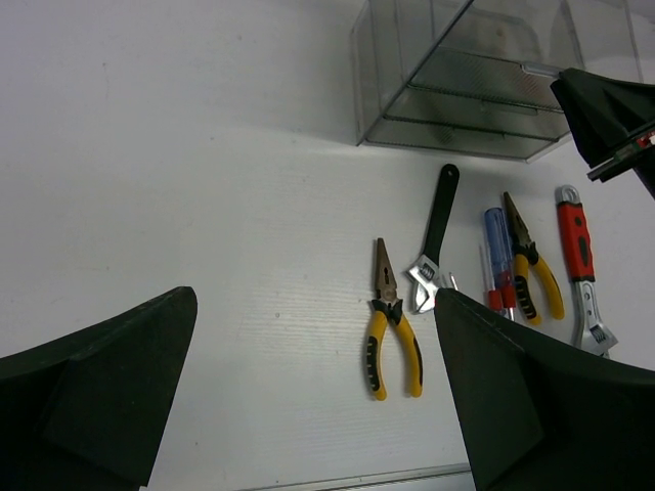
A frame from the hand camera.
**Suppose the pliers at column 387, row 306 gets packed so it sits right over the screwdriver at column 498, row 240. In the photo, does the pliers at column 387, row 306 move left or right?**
right

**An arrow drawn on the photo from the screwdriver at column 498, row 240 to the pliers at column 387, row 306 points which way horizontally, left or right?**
left

